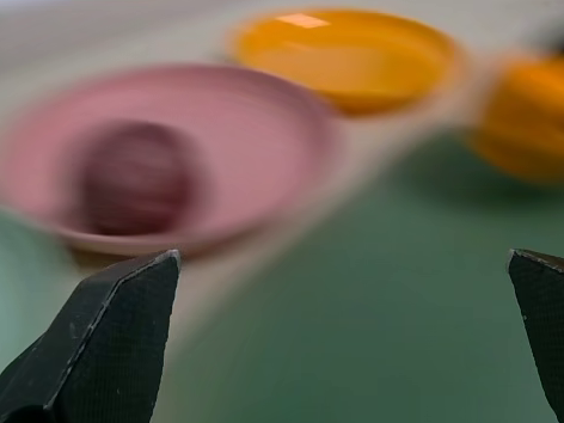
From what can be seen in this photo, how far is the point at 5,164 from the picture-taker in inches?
10.23

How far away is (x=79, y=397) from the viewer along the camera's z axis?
2.39 inches

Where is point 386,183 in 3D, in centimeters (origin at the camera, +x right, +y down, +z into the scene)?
(6.1, -1.6, 27.3)

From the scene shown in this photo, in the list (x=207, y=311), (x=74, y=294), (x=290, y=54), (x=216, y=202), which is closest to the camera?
(x=74, y=294)

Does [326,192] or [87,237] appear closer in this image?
[87,237]

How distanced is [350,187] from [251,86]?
12.7cm

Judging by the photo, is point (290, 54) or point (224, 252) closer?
point (224, 252)

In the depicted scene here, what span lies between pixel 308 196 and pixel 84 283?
19.3 centimetres

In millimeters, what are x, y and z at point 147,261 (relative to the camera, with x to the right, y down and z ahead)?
(-25, 9, 90)

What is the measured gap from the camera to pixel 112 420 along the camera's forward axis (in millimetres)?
68

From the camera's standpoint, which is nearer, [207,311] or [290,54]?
[207,311]

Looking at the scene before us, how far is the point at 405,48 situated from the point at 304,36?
0.325 ft

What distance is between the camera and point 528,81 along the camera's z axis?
0.751 ft

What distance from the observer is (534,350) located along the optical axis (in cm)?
8.8

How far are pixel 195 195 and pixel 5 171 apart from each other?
10.4 cm

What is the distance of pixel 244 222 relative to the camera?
0.23 m

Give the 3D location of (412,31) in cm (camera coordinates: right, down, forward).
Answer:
(12.8, -17.7, 46.1)

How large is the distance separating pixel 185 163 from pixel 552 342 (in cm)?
18.9

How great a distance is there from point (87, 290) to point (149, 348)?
0.65 inches

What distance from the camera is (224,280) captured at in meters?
0.21

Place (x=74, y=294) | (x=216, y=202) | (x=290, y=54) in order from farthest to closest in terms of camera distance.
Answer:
(x=290, y=54) → (x=216, y=202) → (x=74, y=294)

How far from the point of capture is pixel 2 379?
6.1 centimetres

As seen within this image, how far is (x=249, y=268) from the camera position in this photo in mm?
219
